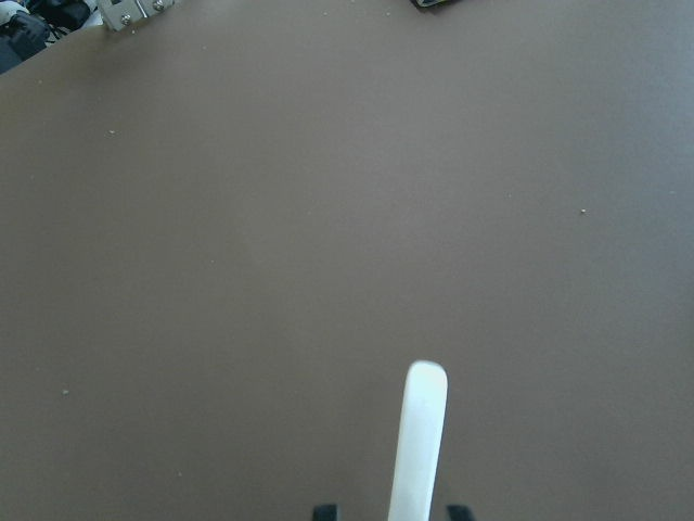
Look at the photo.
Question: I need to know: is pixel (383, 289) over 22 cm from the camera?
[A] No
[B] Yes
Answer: [B]

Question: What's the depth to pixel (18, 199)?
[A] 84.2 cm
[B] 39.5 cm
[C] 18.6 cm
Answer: [B]

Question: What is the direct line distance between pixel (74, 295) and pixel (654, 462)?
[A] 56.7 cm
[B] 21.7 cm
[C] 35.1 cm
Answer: [C]

